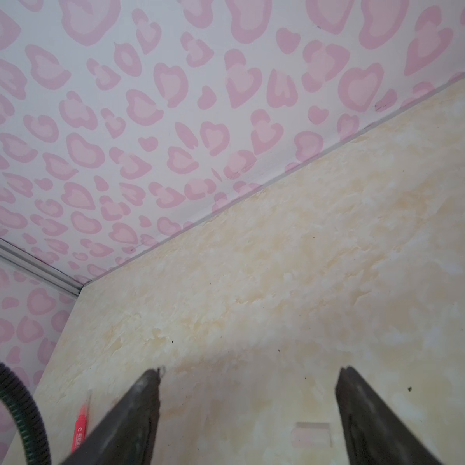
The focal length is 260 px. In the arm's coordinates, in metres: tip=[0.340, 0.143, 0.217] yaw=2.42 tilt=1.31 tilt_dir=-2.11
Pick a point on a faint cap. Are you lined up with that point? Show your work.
Faint cap: pixel (313, 432)
Where the gripper would land, going straight down: (384, 455)
Error right in the picture ≈ -0.058 m
Error up in the picture ≈ 0.021 m
Picture right, in the arm's axes = (cos(yaw), sin(yaw)) = (cos(2.42), sin(2.42)) = (-0.751, 0.661)
Picture up, in the arm's axes = (-sin(yaw), cos(yaw)) = (-0.661, -0.751)
Move = error right × picture right + error up × picture up = -0.058 × (-0.751, 0.661) + 0.021 × (-0.661, -0.751) = (0.030, -0.054) m
Goal = tip + move = (0.340, 0.143) + (0.030, -0.054) = (0.370, 0.089) m
Length of the move = √(0.030² + (-0.054)²) = 0.062 m
Lined up (within 0.02 m)? 0.062 ≥ 0.02, so no
